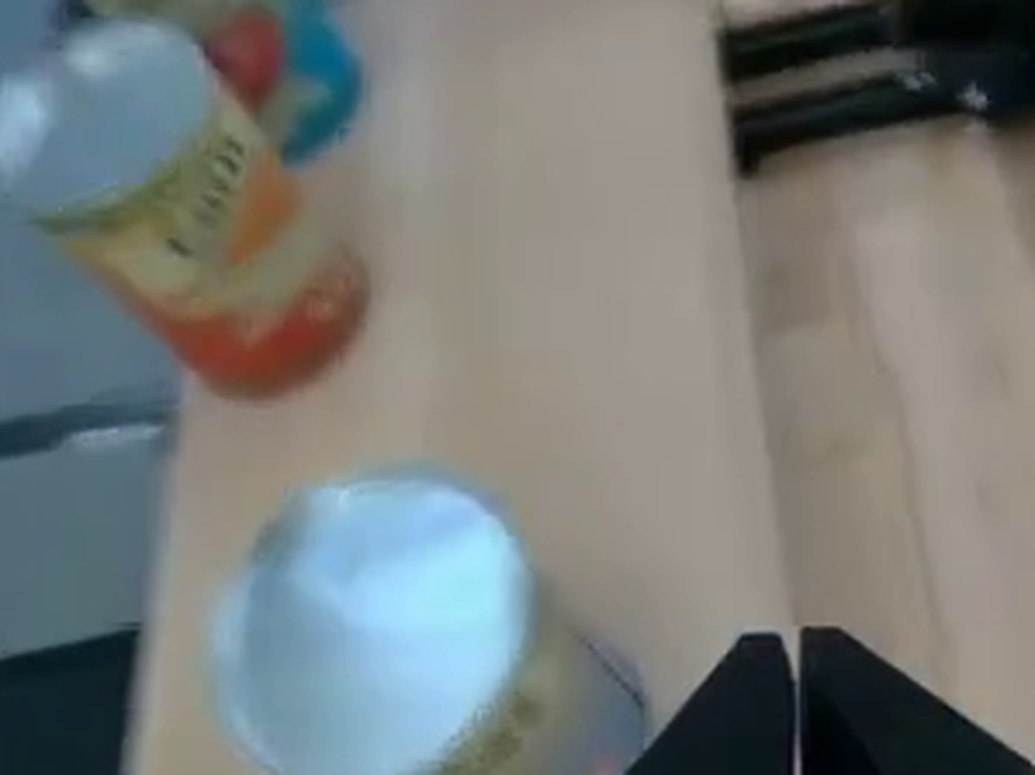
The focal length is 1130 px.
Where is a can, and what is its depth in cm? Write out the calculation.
Pixel: (136, 164)
Opposite edges: (102, 280), (262, 132)
Apparent span = √((262 - 102)² + (280 - 132)²) = 218 px
True span ≈ 5.8 cm
Depth = focal length · true span / apparent span = 1130 · 5.8 / 218 = 30.1 cm
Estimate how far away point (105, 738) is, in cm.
140.1
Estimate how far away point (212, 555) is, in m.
0.335
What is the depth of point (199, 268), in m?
0.301
